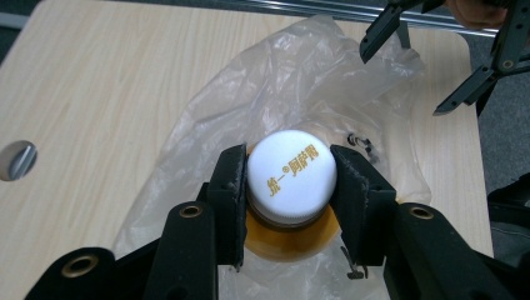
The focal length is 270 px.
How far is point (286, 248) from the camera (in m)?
0.097
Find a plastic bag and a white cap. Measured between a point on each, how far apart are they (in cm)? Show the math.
Plastic bag: pixel (299, 84), depth: about 23.3 cm
White cap: pixel (291, 178), depth: about 9.1 cm
Gap across the image: about 6.9 cm
Depth gap = 23.3 - 9.1 = 14.2 cm
Straight-line distance = sqrt(gap across the image^2 + depth gap^2) = sqrt(6.9^2 + 14.2^2) = 15.8 cm
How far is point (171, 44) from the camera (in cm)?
35.8
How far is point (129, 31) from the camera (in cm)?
36.9
